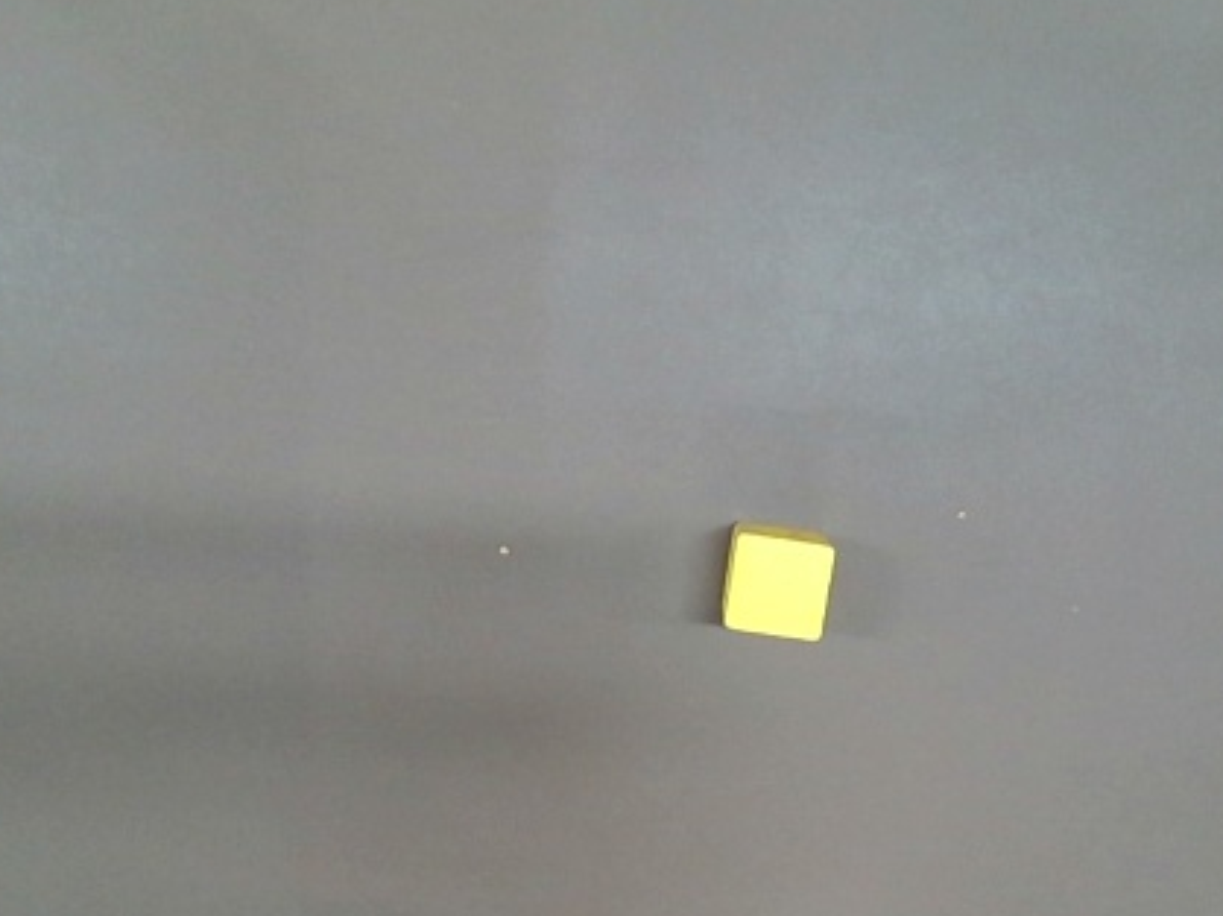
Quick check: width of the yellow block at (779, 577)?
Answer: 2.0 inches
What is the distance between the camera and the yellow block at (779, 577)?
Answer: 22.6 inches
